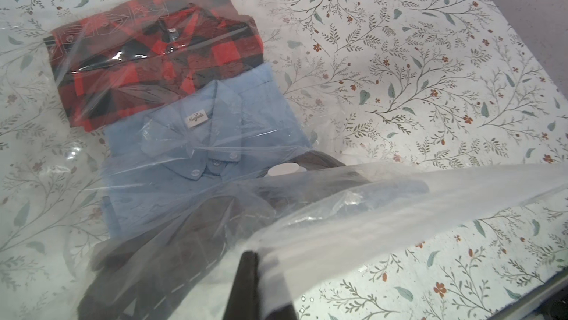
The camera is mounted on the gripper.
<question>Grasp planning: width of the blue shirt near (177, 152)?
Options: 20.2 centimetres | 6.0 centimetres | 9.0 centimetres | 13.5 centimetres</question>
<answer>13.5 centimetres</answer>
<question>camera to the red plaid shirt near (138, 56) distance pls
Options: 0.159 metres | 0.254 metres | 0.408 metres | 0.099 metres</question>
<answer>0.408 metres</answer>
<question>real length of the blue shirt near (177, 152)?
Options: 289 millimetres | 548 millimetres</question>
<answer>289 millimetres</answer>
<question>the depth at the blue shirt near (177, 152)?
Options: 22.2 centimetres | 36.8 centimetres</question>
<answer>36.8 centimetres</answer>
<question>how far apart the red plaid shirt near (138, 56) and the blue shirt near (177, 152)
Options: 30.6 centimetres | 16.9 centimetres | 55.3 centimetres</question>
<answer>16.9 centimetres</answer>
